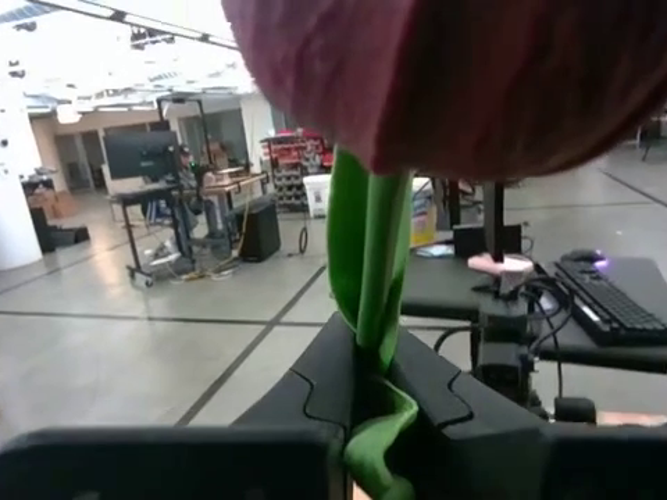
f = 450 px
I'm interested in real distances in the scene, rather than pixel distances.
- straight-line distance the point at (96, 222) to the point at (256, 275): 264 cm
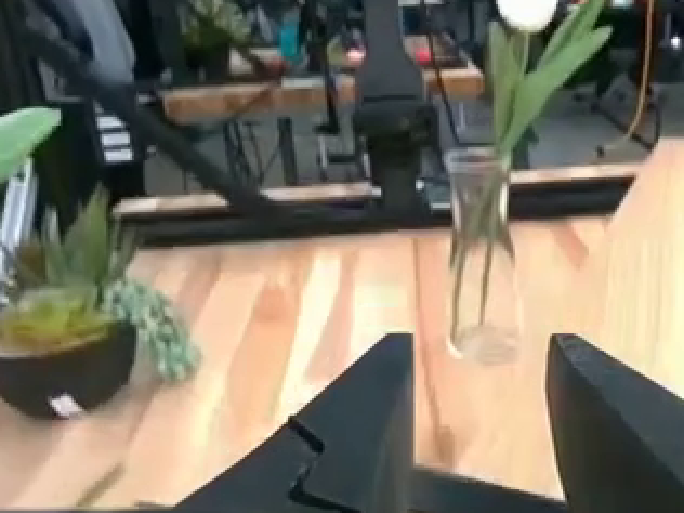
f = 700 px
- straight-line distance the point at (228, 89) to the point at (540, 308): 134 cm
